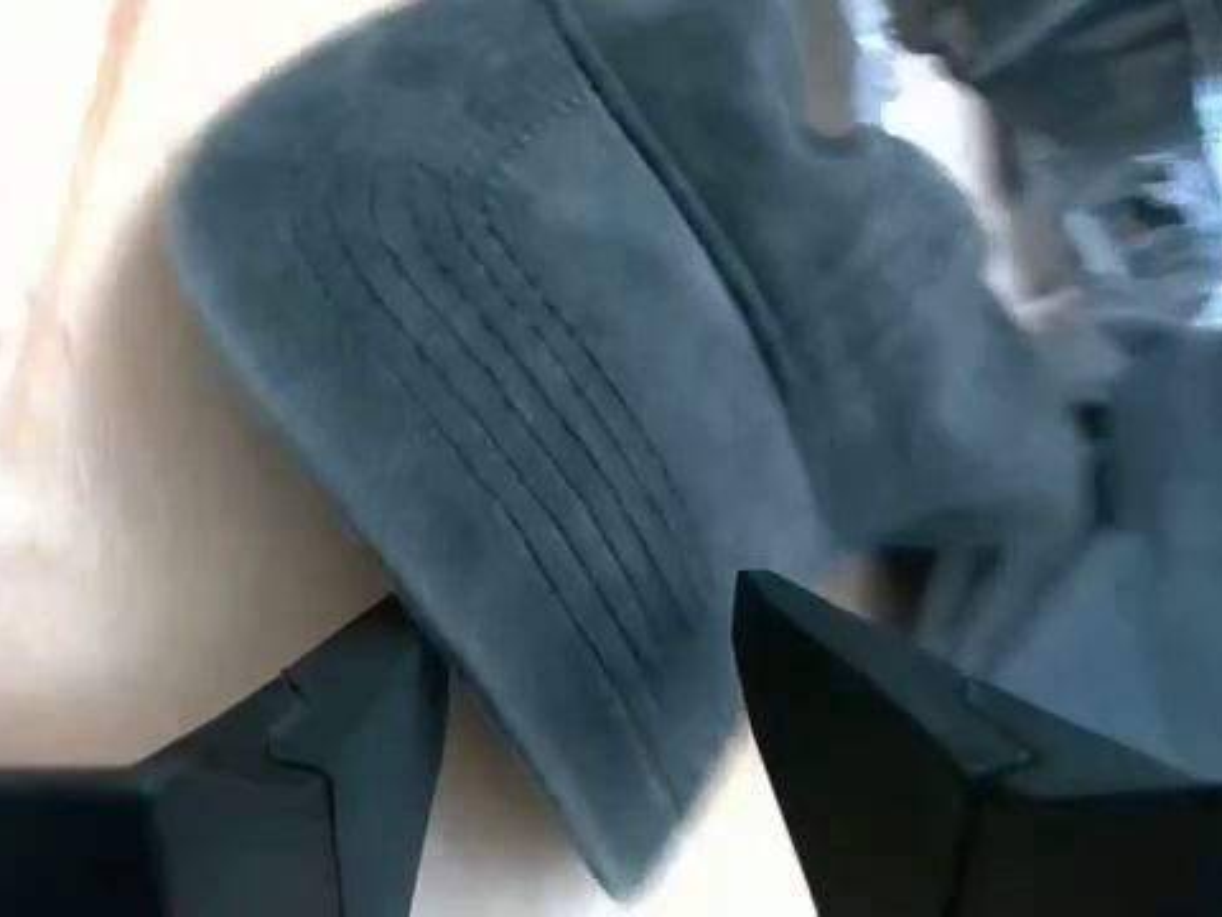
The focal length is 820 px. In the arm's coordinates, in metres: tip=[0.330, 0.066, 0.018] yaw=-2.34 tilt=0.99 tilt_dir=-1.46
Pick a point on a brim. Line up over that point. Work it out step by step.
Brim: pixel (530, 406)
Going straight down, the gripper lands at: (587, 601)
Gap right in the picture ≈ -0.015 m
Gap up in the picture ≈ 0.023 m
Picture right, in the arm's axes = (cos(yaw), sin(yaw)) = (cos(-2.34), sin(-2.34)) = (-0.696, -0.718)
Picture up, in the arm's axes = (-sin(yaw), cos(yaw)) = (0.718, -0.696)
Move = gap right × picture right + gap up × picture up = -0.015 × (-0.696, -0.718) + 0.023 × (0.718, -0.696) = (0.027, -0.005) m
New position = tip + move = (0.330, 0.066) + (0.027, -0.005) = (0.357, 0.061) m
Distance to move = √(0.027² + (-0.005)²) = 0.027 m
Lined up to begin with (within 0.02 m)? 0.027 ≥ 0.02, so no
